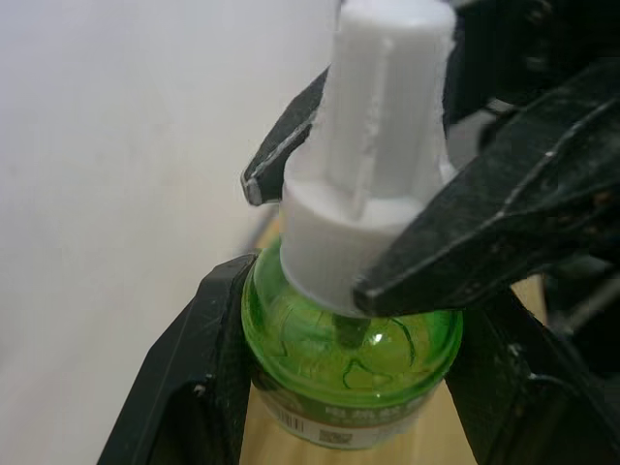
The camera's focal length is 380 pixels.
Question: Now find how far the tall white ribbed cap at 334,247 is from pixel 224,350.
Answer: about 24 mm

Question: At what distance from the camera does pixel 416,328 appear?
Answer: about 65 mm

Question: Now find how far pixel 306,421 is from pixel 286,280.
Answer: about 26 mm

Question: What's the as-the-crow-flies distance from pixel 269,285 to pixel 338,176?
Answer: about 24 mm

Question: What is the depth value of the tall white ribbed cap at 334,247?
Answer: about 56 mm

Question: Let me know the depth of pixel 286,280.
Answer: about 65 mm

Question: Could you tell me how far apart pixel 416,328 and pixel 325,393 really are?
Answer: about 19 mm

